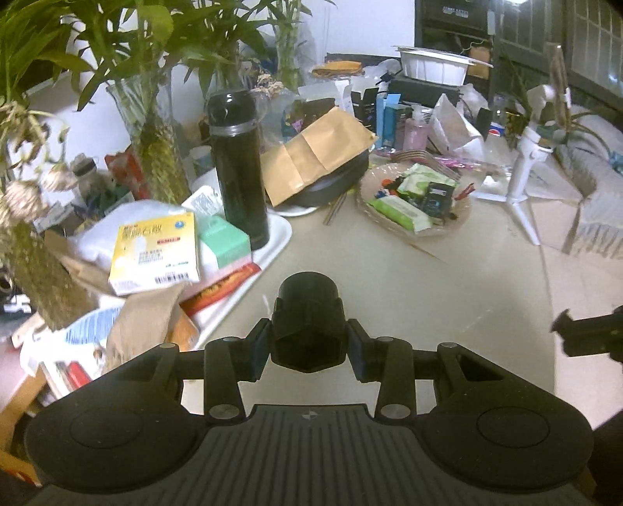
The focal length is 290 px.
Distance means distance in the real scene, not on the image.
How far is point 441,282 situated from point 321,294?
302 mm

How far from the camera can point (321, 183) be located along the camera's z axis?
0.47 meters

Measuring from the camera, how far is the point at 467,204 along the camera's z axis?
0.50m

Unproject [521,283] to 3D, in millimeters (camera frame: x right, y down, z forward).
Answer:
(348, 38, 380)

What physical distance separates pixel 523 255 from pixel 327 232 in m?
0.37

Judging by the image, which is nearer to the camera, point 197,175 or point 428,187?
point 428,187

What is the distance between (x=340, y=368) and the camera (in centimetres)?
30.8

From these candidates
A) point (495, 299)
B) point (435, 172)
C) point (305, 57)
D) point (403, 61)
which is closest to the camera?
point (495, 299)

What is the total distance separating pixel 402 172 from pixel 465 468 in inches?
24.49

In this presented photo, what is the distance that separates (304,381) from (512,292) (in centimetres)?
33.9

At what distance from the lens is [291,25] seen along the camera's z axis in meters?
0.54

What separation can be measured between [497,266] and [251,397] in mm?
419

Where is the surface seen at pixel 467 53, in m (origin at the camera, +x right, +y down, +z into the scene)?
(0.742, -0.968, 0.943)

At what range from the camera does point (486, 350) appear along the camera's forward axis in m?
0.31

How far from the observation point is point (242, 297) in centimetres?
38.7

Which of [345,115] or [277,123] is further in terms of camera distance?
[277,123]

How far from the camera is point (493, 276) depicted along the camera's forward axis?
39.3 centimetres

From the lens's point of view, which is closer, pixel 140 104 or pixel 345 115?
pixel 140 104

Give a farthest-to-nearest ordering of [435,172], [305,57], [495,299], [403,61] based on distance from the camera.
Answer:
[305,57], [403,61], [435,172], [495,299]

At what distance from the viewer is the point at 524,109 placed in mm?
1169

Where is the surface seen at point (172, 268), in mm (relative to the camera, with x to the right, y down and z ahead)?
(-153, 10, 301)

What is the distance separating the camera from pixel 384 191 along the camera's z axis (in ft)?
1.83

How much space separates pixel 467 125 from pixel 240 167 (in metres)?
0.55
